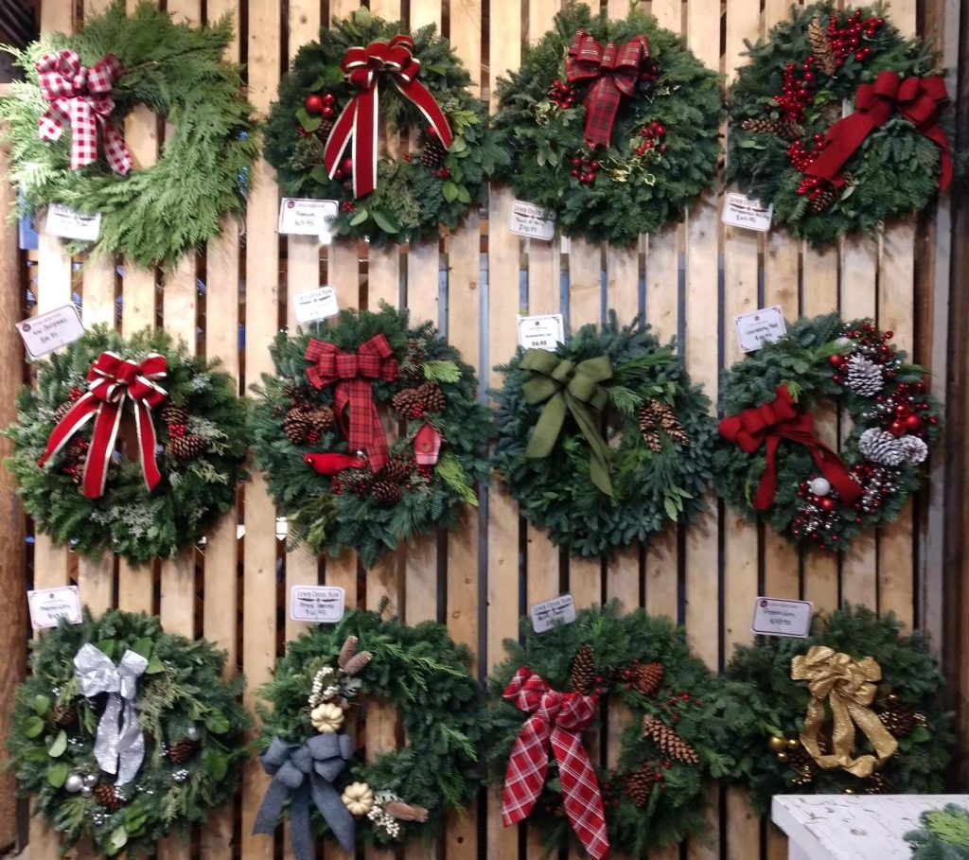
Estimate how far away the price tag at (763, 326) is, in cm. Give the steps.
Edges: (736, 336), (785, 323)
Actual size ≈ 16.6 cm
Size in the image = √((785 − 736)² + (336 − 323)²) = 51 px
Focal length ≈ 760 px
Depth = focal length × actual size ÷ size in the image = 760 × 16.6 ÷ 51 = 247.4 cm
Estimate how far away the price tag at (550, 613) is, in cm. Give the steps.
Edges: (530, 620), (575, 605)
Actual size ≈ 14.8 cm
Size in the image = √((575 − 530)² + (620 − 605)²) = 47 px
Depth = focal length × actual size ÷ size in the image = 760 × 14.8 ÷ 47 = 239.3 cm
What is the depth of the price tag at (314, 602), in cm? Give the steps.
Edges: (289, 605), (345, 605)
Actual size ≈ 17.7 cm
Size in the image = 345 − 289 = 56 px
Depth = focal length × actual size ÷ size in the image = 760 × 17.7 ÷ 56 = 240.2 cm
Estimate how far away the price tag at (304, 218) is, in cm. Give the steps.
Edges: (278, 215), (337, 215)
Actual size ≈ 18.9 cm
Size in the image = 337 − 278 = 59 px
Depth = focal length × actual size ÷ size in the image = 760 × 18.9 ÷ 59 = 243.5 cm
